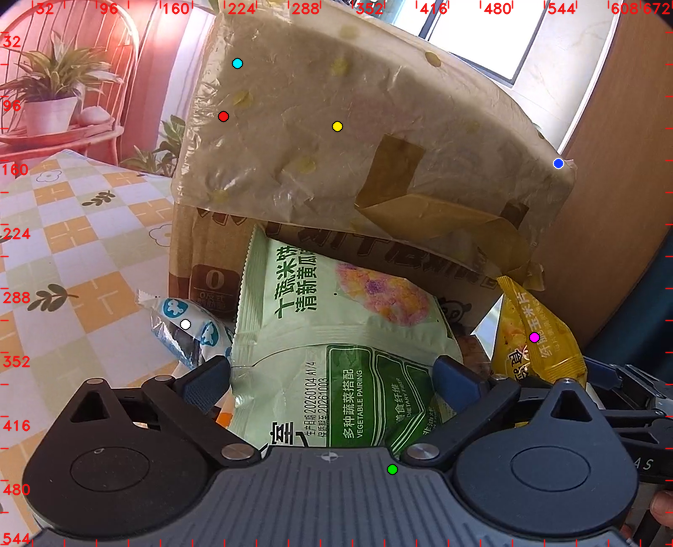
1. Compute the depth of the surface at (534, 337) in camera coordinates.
~7 inches
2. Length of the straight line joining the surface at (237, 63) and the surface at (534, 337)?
~9 inches
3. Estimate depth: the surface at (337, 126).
~6 inches
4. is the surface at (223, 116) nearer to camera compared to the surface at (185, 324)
Yes
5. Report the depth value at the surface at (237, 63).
~5 inches
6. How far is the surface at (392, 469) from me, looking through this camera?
~2 inches
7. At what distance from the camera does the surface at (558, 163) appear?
~7 inches
